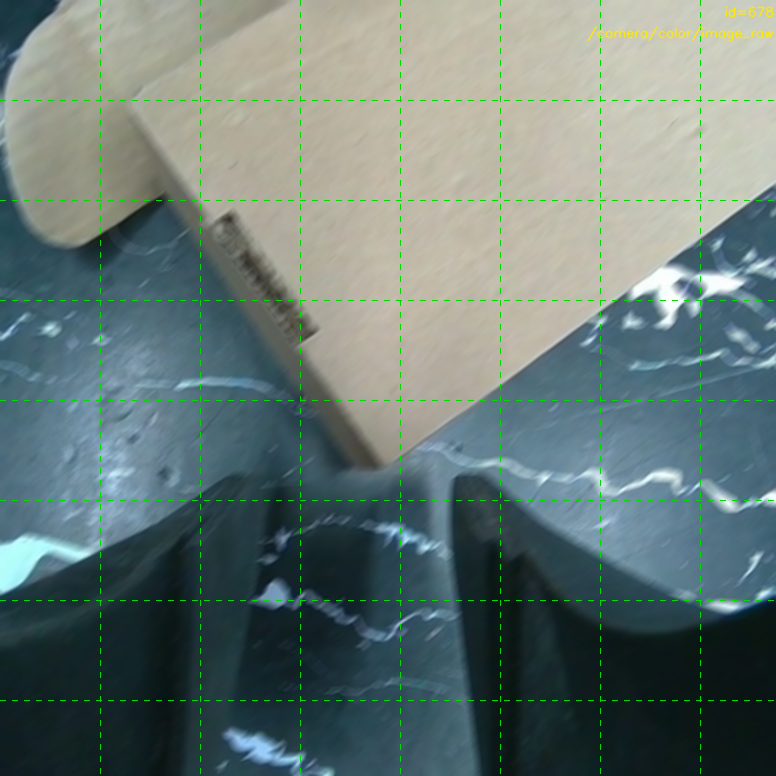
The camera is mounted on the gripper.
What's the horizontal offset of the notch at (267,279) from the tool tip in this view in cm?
Best guess: 1.5 cm to the left.

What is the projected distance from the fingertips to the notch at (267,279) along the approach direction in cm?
Close to 2.4 cm.

